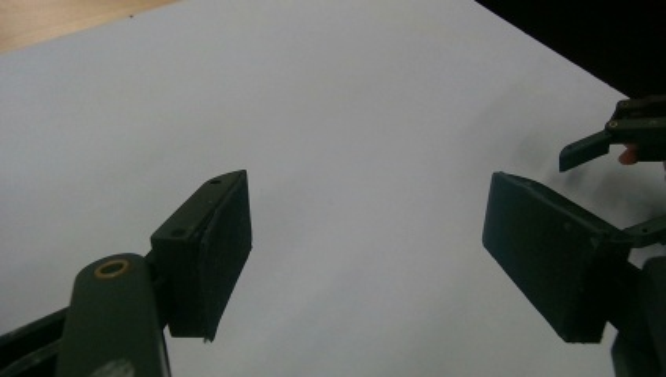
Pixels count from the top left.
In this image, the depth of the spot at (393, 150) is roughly 29.0 cm.
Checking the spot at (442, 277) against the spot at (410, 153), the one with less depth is the spot at (442, 277).
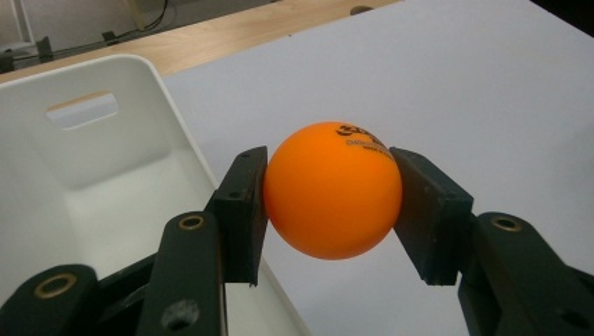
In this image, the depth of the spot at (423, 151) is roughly 29.9 cm.
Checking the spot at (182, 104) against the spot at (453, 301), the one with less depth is the spot at (453, 301).
